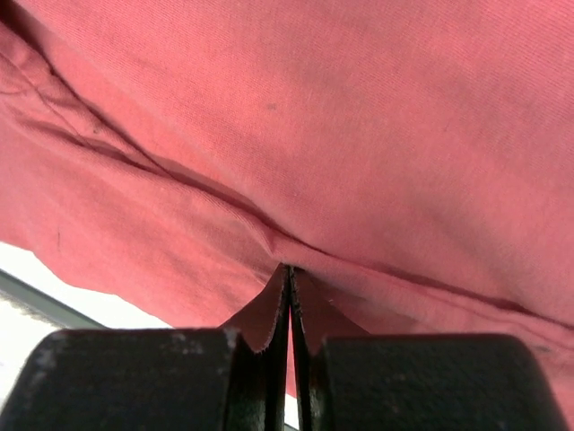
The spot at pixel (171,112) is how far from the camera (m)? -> 0.12
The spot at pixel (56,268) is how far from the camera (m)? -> 0.19
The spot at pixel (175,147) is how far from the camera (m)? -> 0.14
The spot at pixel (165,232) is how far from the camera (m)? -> 0.16
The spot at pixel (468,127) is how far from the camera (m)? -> 0.10
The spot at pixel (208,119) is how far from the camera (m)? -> 0.12
